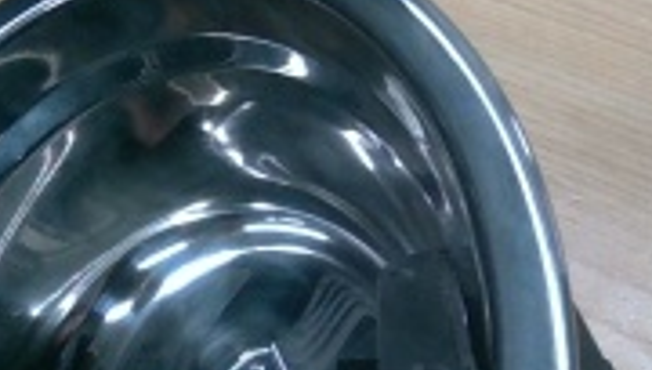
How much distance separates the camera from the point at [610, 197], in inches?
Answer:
7.0in
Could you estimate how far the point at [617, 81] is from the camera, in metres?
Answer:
0.196m
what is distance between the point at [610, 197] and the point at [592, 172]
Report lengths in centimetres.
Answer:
0.9cm
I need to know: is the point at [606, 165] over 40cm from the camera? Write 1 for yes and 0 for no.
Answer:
0
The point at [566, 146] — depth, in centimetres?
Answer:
19.3cm
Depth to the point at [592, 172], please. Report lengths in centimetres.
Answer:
18.5cm
